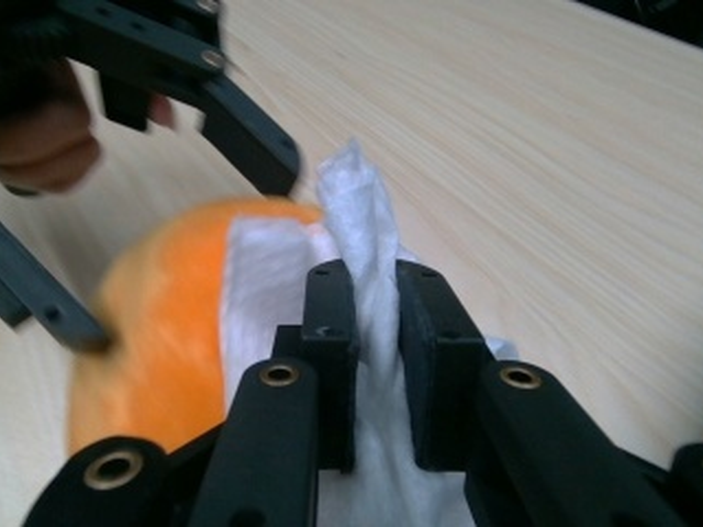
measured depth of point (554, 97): 14.4in
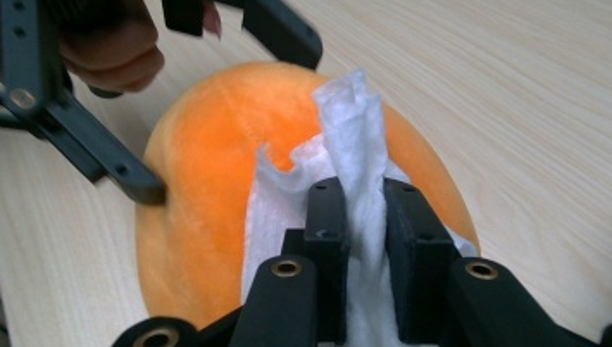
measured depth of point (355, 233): 3.5in
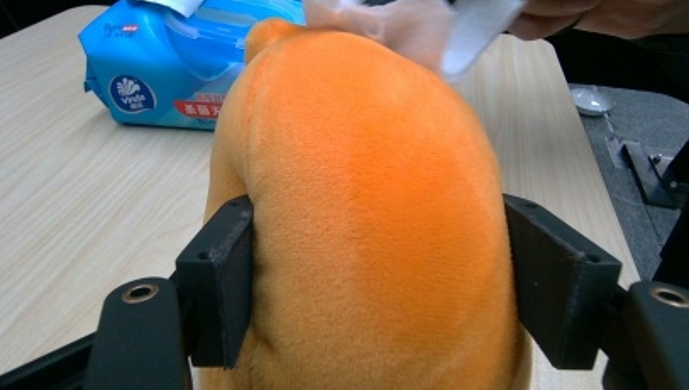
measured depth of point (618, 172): 47.2in
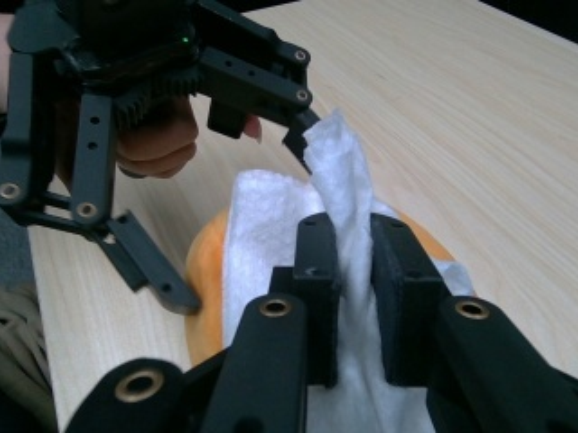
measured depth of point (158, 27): 6.4in
